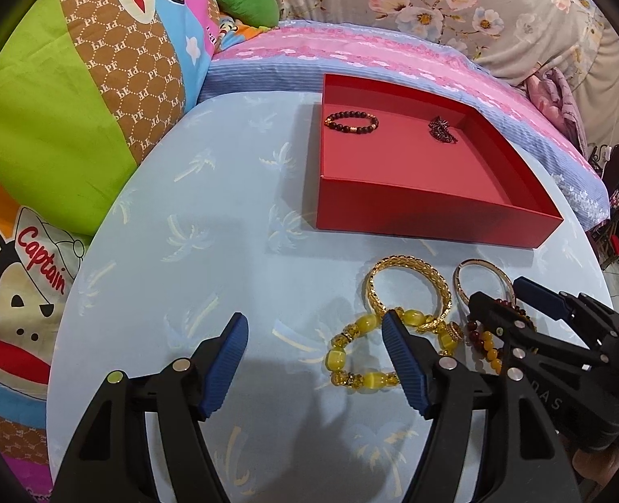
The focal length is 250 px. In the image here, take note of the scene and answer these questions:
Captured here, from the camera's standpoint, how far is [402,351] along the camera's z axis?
87mm

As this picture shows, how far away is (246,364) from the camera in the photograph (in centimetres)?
12.9

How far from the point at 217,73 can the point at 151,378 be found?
0.483 metres

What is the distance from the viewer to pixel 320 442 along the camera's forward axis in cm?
10.6

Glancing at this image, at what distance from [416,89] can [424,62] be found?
16.85 inches

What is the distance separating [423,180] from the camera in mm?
224

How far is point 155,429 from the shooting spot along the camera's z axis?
0.098 m

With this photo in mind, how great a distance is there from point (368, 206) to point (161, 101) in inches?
11.60

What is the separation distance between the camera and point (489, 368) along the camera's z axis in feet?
0.414

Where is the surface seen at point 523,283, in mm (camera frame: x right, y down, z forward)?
(169, 26, 141)

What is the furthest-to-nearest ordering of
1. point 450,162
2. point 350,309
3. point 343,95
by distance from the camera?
point 343,95 > point 450,162 > point 350,309

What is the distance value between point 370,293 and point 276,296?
0.058 meters

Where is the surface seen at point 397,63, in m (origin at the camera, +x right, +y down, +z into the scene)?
(0.199, -0.430, 0.420)

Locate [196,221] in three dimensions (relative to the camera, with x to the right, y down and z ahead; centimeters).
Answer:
(-9.0, -2.4, 18.3)

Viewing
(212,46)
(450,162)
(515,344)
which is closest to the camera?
(515,344)

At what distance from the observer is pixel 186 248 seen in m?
0.168

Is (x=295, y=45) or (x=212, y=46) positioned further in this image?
(x=295, y=45)

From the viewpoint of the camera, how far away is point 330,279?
0.530 feet

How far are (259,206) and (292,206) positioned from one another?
0.088ft

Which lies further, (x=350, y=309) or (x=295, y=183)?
(x=295, y=183)

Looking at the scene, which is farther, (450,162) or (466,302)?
(450,162)

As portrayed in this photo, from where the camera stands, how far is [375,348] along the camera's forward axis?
13.8 centimetres

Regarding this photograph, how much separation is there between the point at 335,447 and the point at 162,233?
192mm
